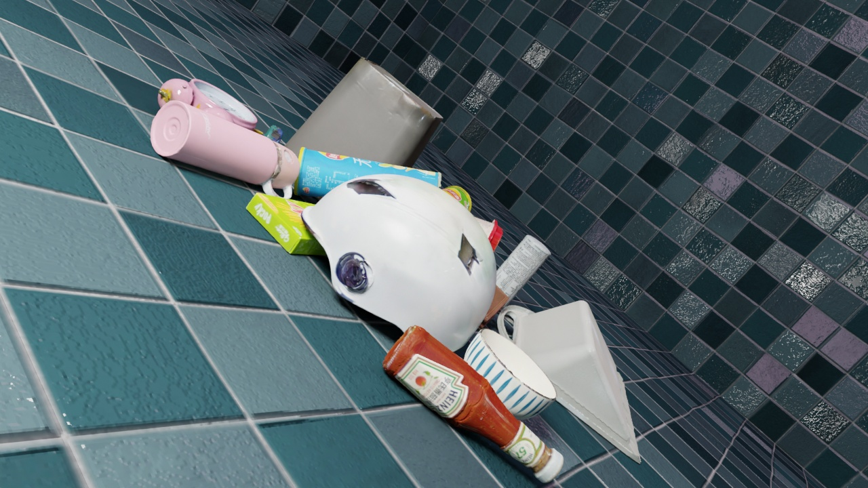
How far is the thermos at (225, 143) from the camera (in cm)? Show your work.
Edge pixels: (151, 122), (298, 175)
True span parallel to the image plane ≈ 19.6 cm
Span in pixels = √((298 - 151)² + (175 - 122)²) = 156 px
Focal length ≈ 620 px
Distance from the camera = focal length × true span / span in pixels = 620 × 19.6 / 156 = 77.9 cm
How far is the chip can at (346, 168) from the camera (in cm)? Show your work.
Edge pixels: (298, 159), (441, 186)
True span parallel to the image plane ≈ 21.6 cm
Span in pixels = √((441 - 298)² + (186 - 159)²) = 146 px
Distance from the camera = focal length × true span / span in pixels = 620 × 21.6 / 146 = 91.7 cm
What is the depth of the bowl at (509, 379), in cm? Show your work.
Edge pixels: (475, 334), (542, 411)
True span parallel to the image plane ≈ 12.0 cm
Span in pixels = √((542 - 475)² + (411 - 334)²) = 102 px
Distance from the camera = focal length × true span / span in pixels = 620 × 12.0 / 102 = 72.9 cm
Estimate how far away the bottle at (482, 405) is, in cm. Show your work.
Edge pixels: (394, 343), (559, 472)
True span parallel to the image plane ≈ 21.1 cm
Span in pixels = √((559 - 394)² + (472 - 343)²) = 209 px
Distance from the camera = focal length × true span / span in pixels = 620 × 21.1 / 209 = 62.6 cm
